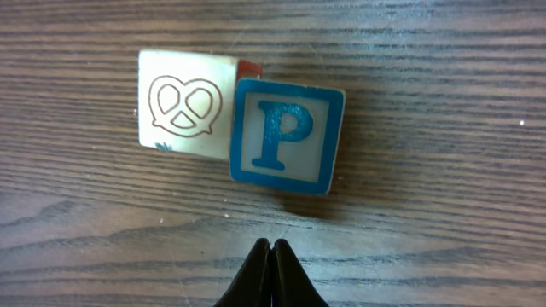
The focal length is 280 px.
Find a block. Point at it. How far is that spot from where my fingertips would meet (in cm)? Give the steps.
Where the fingertips would meet: at (270, 254), depth ≈ 9.5 cm
Block: at (288, 114), depth ≈ 7.4 cm
Forward = object depth − fingertip depth = 7.4 − 9.5 = -2.1 cm
Right of the fingertips ≈ 0.5 cm
Down from the fingertips ≈ -4.5 cm
Total distance = √(forward² + right² + down²) = √((-2.1)² + 0.5² + (-4.5)²) = 5.0 cm
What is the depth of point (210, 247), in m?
0.125
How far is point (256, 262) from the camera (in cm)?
7.4
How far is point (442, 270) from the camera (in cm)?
10.5
